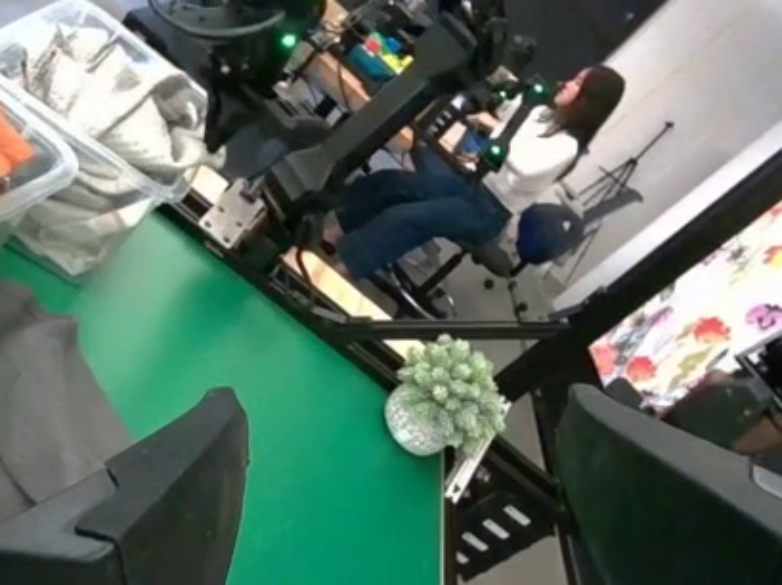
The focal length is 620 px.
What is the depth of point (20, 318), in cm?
52.2
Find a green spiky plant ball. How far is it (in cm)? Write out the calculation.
Location: (450, 394)
Edges: (431, 423), (483, 354)
Span in pixels = √((483 − 431)² + (423 − 354)²) = 86 px
Actual span ≈ 11.9 cm
Distance = focal length × actual span / span in pixels = 620 × 11.9 / 86 = 85.8 cm
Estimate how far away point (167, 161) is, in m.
0.599
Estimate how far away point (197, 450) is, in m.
0.078
